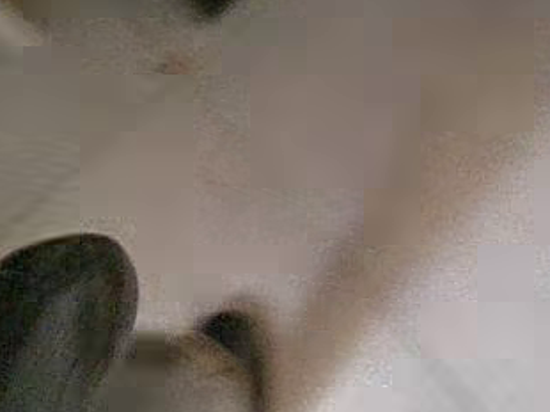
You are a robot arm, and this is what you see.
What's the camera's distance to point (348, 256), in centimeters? Around 57.2 centimeters.
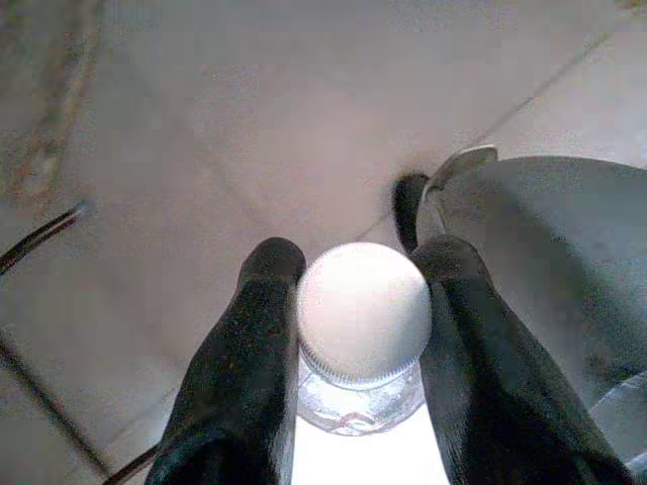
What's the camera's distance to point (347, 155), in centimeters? Around 57.7 centimeters.
